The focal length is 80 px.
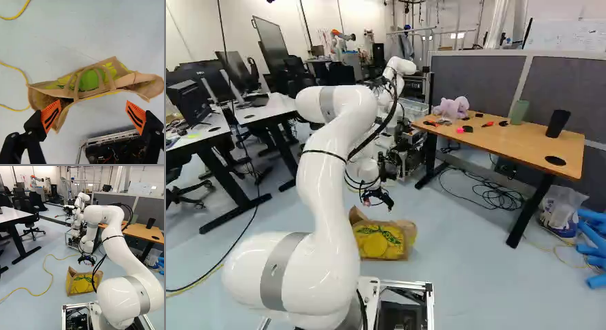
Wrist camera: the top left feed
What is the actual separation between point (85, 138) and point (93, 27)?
83.1 cm

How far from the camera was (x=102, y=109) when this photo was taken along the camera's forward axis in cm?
60.3

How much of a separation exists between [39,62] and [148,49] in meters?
0.705

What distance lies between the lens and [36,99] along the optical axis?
296 mm

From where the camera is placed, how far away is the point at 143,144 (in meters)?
0.466

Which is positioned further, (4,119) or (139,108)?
(4,119)

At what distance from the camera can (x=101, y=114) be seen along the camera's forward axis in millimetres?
614

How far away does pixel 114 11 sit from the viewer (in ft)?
1.476

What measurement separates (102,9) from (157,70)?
49.6 cm

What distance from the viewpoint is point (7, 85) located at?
685mm

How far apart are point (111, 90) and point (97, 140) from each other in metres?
0.524

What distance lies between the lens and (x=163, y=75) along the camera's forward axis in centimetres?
46.9

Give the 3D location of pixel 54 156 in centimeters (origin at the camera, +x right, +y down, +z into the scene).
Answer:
(-25.9, 71.6, 78.0)

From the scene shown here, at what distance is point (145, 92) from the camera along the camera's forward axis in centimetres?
25.5

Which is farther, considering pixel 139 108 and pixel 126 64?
pixel 126 64

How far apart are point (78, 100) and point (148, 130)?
218 millimetres

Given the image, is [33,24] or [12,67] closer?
[33,24]

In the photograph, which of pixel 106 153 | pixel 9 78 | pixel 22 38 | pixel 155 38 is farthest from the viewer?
pixel 9 78

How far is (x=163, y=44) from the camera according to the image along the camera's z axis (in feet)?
1.415

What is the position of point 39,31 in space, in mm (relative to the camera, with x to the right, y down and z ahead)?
(-262, -316, 558)

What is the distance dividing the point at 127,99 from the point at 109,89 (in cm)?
37.7

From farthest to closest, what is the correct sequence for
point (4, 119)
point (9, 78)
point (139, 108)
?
point (4, 119)
point (9, 78)
point (139, 108)

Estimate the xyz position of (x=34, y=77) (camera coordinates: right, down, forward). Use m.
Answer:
(-0.332, -0.029, 0.632)
